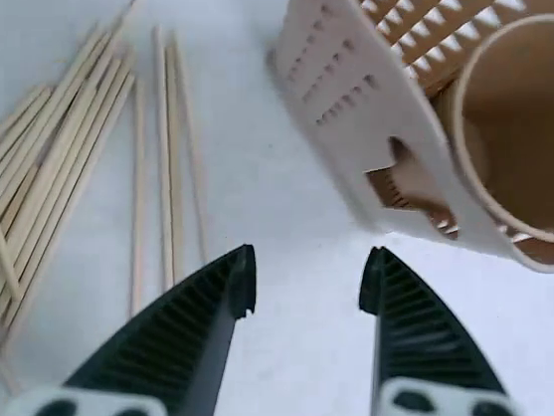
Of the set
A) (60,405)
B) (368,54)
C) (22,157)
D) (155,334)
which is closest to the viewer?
(60,405)

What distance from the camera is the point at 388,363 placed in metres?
0.089

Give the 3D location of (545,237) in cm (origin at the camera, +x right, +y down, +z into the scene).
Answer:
(8.4, 0.9, 14.4)

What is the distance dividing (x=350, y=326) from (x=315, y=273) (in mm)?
42

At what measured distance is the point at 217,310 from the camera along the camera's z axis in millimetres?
108

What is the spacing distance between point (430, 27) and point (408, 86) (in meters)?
0.104

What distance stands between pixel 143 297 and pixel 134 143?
0.096 meters

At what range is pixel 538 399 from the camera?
0.316 meters

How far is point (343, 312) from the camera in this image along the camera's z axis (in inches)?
11.76

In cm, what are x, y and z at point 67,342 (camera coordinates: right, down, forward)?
(-12.8, 8.2, 27.6)

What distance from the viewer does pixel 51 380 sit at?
27.4 cm

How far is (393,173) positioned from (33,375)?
0.789ft

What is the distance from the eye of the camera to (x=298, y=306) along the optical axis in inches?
11.61

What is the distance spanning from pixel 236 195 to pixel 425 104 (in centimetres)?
16.5

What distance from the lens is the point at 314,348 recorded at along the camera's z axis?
0.296 m

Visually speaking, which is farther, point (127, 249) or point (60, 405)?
point (127, 249)

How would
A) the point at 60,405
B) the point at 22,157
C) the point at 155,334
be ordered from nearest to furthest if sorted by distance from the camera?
the point at 60,405, the point at 155,334, the point at 22,157

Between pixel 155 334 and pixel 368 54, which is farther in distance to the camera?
pixel 368 54

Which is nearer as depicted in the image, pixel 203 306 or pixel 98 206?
pixel 203 306

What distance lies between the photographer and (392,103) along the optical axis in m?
0.164

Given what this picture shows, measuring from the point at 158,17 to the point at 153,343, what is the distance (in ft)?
0.820

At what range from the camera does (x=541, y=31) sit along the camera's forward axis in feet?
0.530

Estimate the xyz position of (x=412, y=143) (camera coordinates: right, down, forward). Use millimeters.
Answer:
(50, -24, 169)
